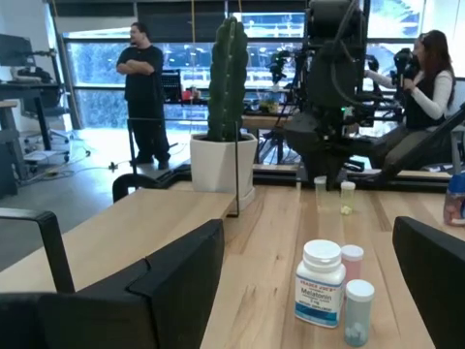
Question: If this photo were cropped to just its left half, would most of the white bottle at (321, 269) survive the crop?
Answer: no

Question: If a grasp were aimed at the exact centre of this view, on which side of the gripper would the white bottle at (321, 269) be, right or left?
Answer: right

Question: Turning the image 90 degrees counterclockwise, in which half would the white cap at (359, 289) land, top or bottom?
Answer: top

